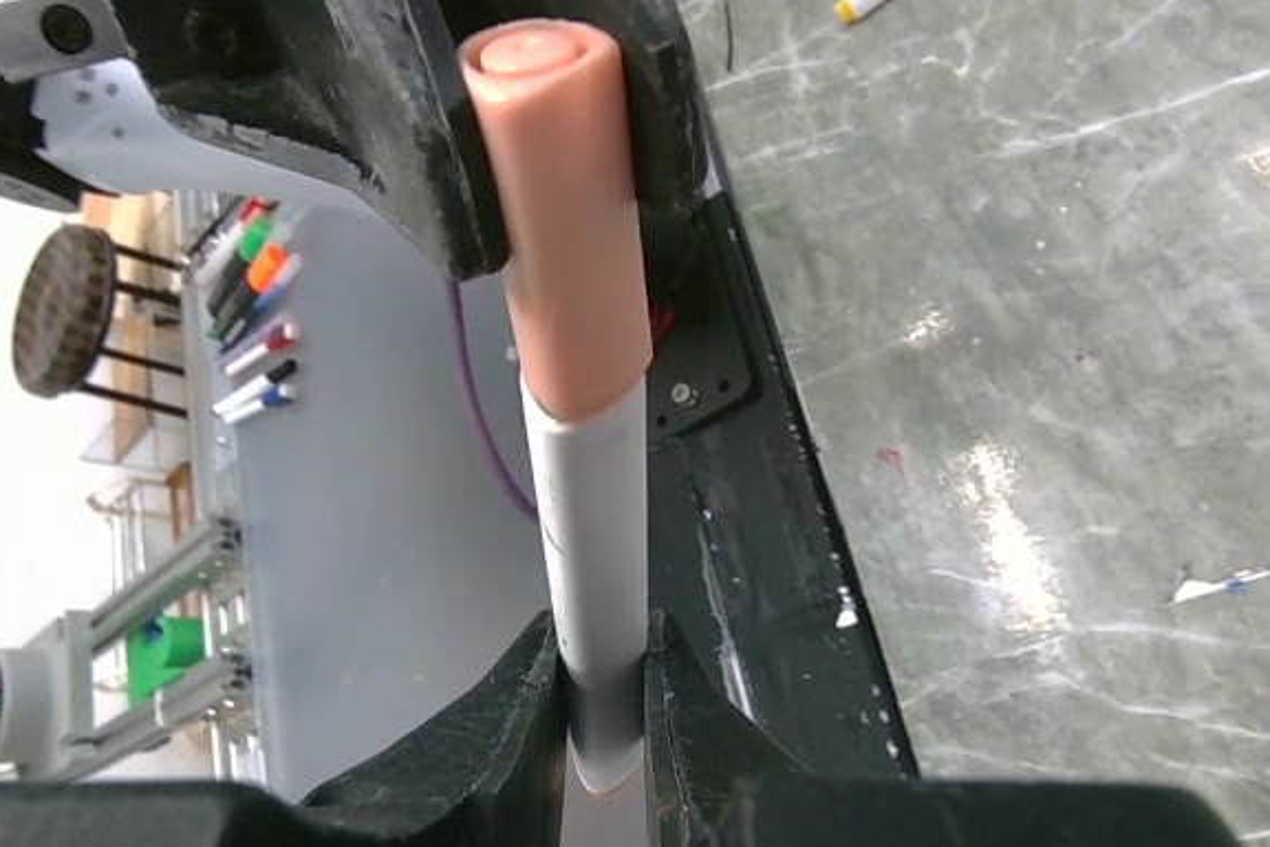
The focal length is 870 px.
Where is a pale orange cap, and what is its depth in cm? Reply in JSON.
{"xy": [541, 78], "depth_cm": 6.0}
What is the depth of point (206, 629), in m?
0.758
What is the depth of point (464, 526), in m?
0.552
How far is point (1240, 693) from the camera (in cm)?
29.0
